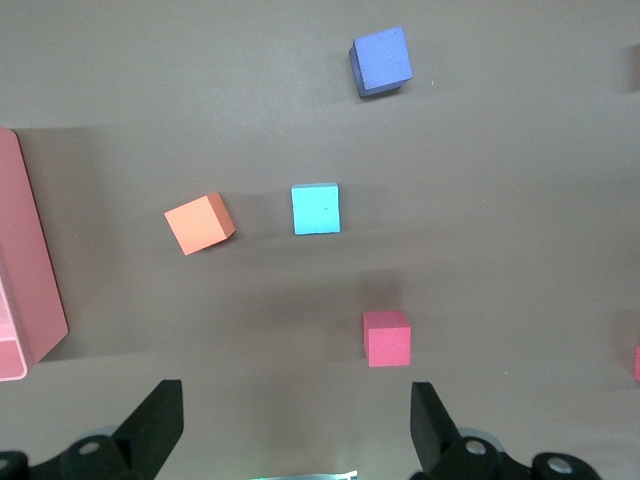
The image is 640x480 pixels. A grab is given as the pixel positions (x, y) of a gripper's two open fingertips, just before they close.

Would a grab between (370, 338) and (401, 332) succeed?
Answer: No

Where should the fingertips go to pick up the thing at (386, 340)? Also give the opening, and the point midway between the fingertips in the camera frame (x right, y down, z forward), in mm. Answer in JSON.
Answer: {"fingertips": [[359, 339], [411, 335]], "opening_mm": 76, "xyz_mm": [91, 135, 564]}

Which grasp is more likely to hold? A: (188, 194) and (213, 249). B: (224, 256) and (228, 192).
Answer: A

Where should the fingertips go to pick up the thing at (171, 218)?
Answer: [[188, 191], [217, 250]]

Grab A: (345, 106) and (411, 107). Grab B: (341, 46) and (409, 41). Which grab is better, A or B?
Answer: B

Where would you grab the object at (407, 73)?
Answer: [[347, 72], [410, 56]]

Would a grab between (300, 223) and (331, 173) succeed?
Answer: No

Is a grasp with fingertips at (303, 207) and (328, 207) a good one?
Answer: No

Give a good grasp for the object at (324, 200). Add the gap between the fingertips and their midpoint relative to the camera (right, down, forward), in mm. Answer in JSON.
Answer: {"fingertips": [[287, 208], [344, 205]], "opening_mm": 77, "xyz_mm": [-10, -50, 520]}

